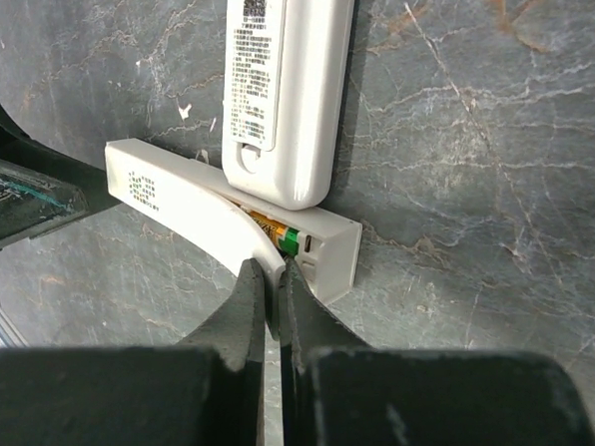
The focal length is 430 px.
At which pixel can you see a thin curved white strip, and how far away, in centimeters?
[208, 218], 16.8 centimeters

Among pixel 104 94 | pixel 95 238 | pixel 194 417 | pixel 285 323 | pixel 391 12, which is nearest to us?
pixel 194 417

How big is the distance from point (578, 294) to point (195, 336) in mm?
101

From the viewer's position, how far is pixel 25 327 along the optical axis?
0.558m

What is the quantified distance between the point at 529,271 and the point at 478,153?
0.037 metres

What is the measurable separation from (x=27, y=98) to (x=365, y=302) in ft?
1.116

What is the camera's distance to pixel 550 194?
0.116 m

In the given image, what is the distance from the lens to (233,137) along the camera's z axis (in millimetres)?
157

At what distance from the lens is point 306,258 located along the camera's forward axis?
5.74 inches

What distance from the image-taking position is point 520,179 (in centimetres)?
12.0

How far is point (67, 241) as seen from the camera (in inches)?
14.48

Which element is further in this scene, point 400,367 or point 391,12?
point 391,12

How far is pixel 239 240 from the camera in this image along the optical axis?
15.4cm

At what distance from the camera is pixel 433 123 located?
132 millimetres

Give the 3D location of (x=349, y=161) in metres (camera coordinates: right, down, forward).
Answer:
(0.019, -0.022, 0.155)

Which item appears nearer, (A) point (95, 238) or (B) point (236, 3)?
(B) point (236, 3)

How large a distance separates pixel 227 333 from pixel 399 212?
0.274ft

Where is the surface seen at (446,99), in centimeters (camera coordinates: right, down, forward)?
(4.4, -3.6, 12.7)
